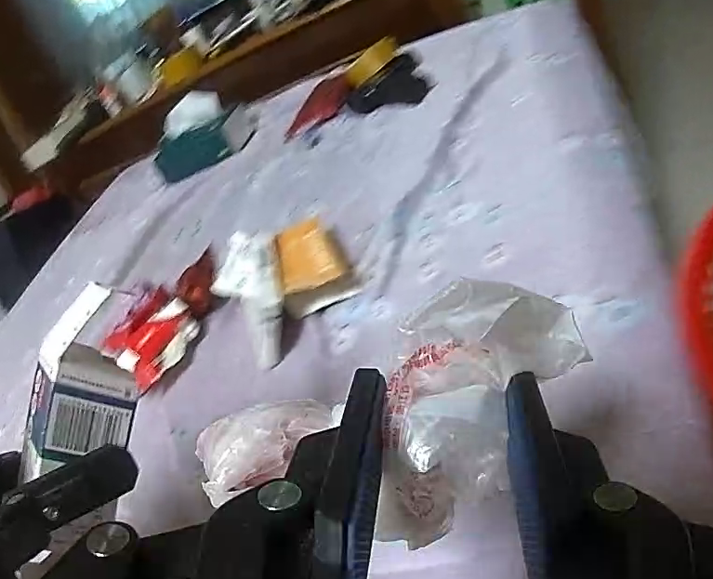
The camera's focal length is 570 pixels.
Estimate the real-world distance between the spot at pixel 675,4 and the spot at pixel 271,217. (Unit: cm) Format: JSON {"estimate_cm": 282.8}
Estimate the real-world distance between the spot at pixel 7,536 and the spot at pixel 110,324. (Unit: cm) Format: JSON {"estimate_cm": 46.6}
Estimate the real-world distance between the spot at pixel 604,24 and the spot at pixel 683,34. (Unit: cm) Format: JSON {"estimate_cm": 163.9}
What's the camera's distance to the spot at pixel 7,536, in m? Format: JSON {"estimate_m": 0.140}
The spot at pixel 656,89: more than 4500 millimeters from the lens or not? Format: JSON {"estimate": false}
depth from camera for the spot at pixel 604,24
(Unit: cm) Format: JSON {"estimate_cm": 92.5}
